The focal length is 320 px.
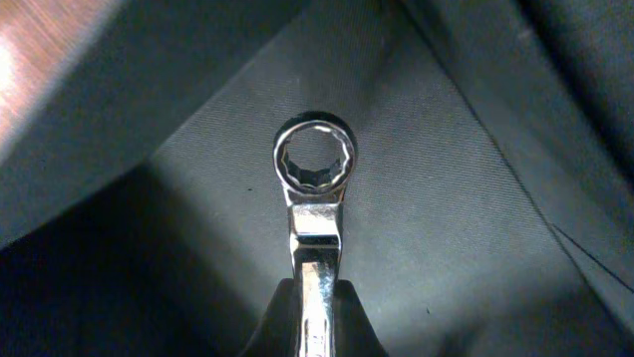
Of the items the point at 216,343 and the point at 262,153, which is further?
the point at 216,343

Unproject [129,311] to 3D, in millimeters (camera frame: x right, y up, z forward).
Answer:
(-94, -67, 161)

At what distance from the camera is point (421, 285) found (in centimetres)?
14.6

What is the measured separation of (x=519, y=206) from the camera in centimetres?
12.6

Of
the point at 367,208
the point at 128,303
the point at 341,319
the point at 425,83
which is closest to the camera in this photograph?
the point at 341,319

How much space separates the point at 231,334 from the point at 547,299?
0.15 m

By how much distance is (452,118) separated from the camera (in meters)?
0.12

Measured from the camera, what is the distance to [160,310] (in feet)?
0.57

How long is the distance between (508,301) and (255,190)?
121mm

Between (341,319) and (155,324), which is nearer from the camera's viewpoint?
(341,319)

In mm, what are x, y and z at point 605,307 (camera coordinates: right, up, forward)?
(118, -53, 132)

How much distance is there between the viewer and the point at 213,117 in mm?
137

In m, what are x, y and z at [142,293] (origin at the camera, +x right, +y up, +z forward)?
(-0.093, -0.061, 0.170)

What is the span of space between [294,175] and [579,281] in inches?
5.11

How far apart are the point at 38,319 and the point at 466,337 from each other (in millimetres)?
185

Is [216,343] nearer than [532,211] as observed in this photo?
No

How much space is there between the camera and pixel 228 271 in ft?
0.54

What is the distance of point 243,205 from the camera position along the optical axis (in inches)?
5.87

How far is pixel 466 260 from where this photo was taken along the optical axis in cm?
13.7

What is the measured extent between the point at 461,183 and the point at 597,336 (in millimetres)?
91

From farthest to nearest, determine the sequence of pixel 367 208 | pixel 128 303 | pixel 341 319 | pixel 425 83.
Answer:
pixel 128 303 > pixel 367 208 > pixel 425 83 > pixel 341 319

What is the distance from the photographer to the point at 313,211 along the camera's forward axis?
3.35 inches

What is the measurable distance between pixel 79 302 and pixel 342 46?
0.525 feet
